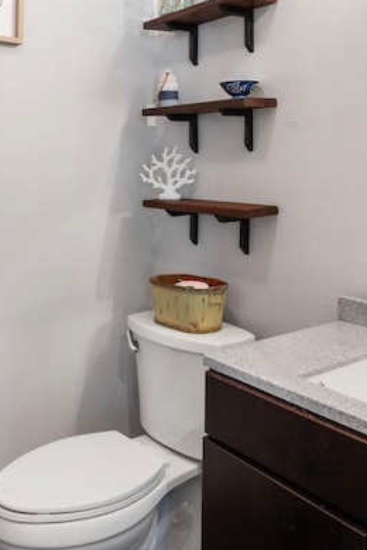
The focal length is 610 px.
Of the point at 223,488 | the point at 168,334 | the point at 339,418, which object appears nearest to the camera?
the point at 339,418

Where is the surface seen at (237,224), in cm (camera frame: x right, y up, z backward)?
(17, 17, -193)

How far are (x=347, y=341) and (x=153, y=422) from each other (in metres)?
0.73

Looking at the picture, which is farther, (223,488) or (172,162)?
(172,162)

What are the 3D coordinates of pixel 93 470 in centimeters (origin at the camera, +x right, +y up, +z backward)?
(-24, -49, -168)

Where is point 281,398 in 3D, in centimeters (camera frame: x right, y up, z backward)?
(17, -21, -116)

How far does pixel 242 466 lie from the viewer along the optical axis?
123 cm

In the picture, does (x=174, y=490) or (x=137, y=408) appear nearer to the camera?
(x=174, y=490)

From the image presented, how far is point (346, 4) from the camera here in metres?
1.52

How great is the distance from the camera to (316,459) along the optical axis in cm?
109

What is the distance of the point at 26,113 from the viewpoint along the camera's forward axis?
1.86 meters

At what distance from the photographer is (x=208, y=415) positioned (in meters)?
1.31

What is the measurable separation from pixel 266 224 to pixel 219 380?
695 mm

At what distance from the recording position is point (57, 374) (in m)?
2.10

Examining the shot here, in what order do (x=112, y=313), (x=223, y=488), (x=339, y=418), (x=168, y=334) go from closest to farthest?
(x=339, y=418), (x=223, y=488), (x=168, y=334), (x=112, y=313)

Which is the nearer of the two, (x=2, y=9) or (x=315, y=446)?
(x=315, y=446)

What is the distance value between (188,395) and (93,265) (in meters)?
0.57

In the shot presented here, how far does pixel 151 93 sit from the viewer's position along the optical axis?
7.10 feet

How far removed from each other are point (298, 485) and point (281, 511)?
60 millimetres

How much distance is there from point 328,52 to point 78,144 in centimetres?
87

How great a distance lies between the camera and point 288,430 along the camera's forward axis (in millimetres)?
1128

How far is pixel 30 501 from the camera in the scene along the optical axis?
1.54 meters

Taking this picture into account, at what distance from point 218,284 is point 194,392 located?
1.09ft
